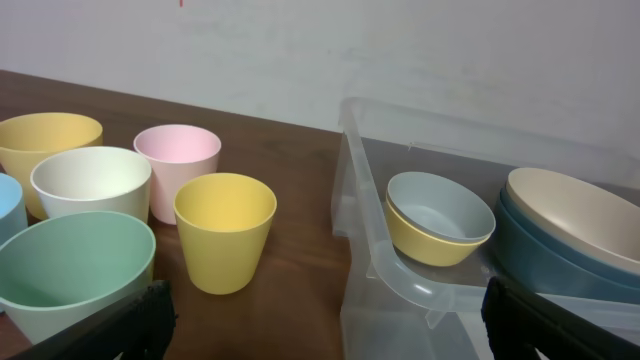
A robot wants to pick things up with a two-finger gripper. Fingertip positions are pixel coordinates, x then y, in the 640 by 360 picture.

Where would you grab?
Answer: [[166, 223], [279, 225]]

